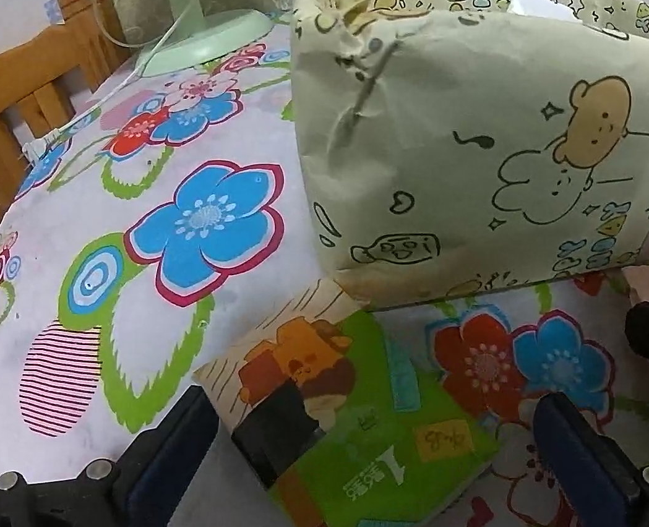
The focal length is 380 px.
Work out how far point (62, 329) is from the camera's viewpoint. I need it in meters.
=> 0.150
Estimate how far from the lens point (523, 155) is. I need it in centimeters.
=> 7.6
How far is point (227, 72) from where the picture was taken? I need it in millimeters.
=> 308
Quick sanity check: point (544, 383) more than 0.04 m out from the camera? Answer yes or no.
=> Yes.
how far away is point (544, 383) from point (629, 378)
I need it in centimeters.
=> 3.7
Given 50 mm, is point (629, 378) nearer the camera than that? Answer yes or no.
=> No.
